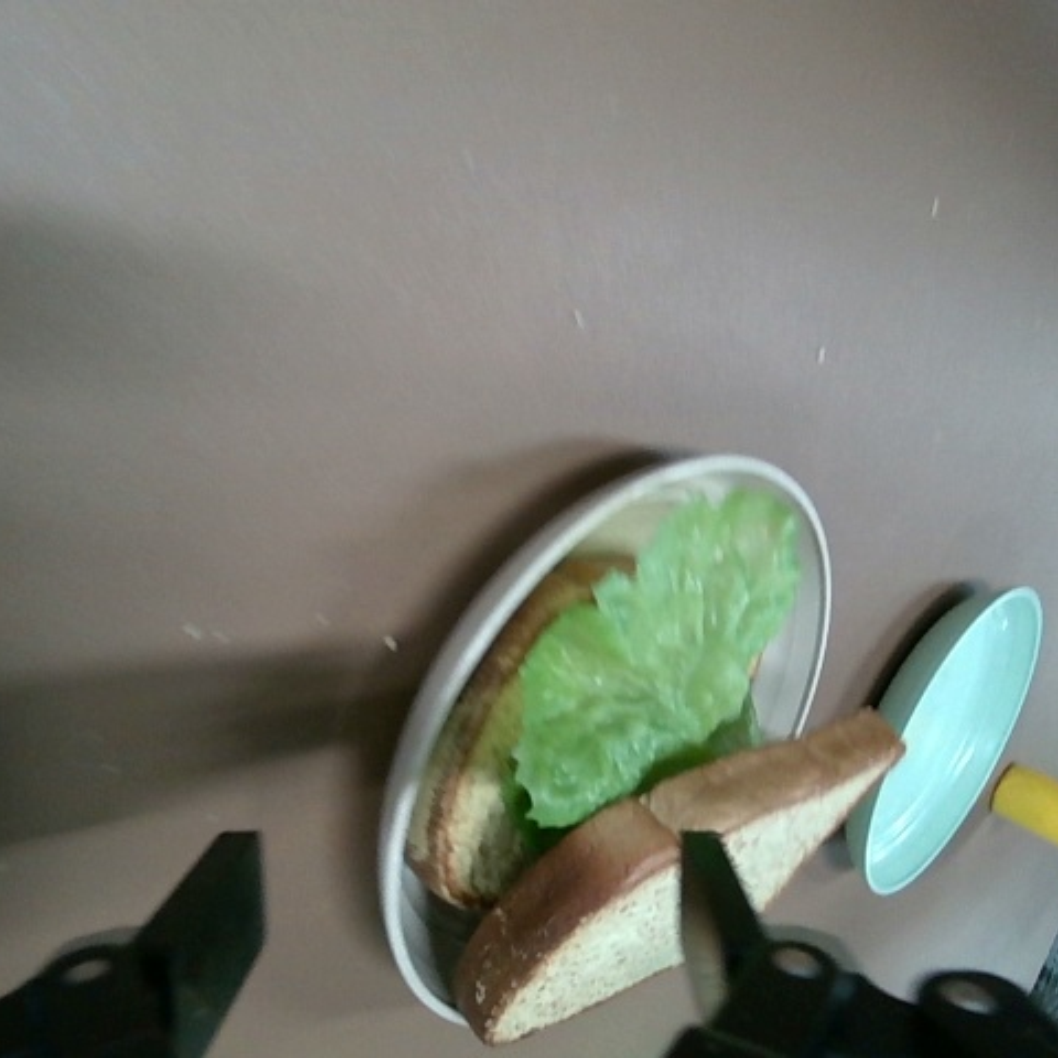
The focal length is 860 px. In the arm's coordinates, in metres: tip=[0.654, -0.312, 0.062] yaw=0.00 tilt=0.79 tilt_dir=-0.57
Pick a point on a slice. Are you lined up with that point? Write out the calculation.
Slice: at (585, 926)
Where the gripper would land, going straight down: (301, 695)
Offset right in the picture ≈ 0.039 m
Offset up in the picture ≈ -0.060 m
Picture right, in the arm's axes = (cos(yaw), sin(yaw)) = (cos(0.00), sin(0.00)) = (1.000, 0.000)
Picture up, in the arm's axes = (-sin(yaw), cos(yaw)) = (0.000, 1.000)
Move = offset right * picture right + offset up * picture up = 0.039 * (1.000, 0.000) + (-0.060) * (0.000, 1.000) = (0.039, -0.060) m
Goal = tip + move = (0.654, -0.312) + (0.039, -0.060) = (0.693, -0.372) m
Distance to move = sqrt(0.039^2 + (-0.060)^2) = 0.072 m
Lined up (within 0.02 m)? 0.072 >= 0.02, so no
